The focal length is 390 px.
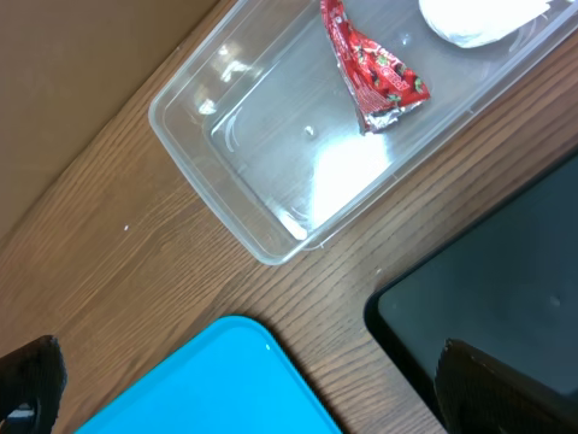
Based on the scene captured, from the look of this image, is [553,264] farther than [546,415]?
Yes

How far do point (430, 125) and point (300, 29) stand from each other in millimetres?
164

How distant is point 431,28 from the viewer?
371 mm

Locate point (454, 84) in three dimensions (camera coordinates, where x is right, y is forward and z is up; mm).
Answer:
(148, 367, 119)

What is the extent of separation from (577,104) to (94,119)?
1.605ft

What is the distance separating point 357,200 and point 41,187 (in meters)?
0.412

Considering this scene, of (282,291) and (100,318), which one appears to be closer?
(282,291)

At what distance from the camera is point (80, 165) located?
19.16 inches

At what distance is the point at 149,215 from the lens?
0.458 m

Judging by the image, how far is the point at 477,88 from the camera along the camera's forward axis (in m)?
0.364

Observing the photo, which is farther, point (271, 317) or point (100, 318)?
point (100, 318)

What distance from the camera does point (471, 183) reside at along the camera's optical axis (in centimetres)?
36.7

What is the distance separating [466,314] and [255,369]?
0.213 meters

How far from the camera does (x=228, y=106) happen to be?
16.52 inches

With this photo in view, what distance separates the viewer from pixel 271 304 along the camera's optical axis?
0.416 metres

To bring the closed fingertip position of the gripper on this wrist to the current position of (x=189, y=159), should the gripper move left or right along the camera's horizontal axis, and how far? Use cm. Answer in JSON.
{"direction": "left", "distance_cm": 7.7}

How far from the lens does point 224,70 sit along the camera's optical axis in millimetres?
375

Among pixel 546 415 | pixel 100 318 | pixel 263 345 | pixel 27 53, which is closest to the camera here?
pixel 546 415

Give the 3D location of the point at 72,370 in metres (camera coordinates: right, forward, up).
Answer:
(-0.284, 0.486, -0.203)

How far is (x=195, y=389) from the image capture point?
434 mm

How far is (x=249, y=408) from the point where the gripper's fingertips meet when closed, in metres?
0.366

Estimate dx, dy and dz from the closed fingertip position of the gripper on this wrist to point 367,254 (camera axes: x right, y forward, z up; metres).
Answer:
(0.086, 0.296, -0.002)

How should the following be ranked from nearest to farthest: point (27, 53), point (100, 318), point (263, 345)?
point (27, 53) < point (263, 345) < point (100, 318)

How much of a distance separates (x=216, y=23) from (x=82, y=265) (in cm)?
34.3

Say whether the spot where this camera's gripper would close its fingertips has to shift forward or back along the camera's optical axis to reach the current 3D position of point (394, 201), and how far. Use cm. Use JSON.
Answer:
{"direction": "forward", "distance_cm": 29.0}

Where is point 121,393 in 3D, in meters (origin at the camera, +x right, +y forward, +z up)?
(-0.208, 0.464, -0.219)

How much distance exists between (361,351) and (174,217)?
0.250m
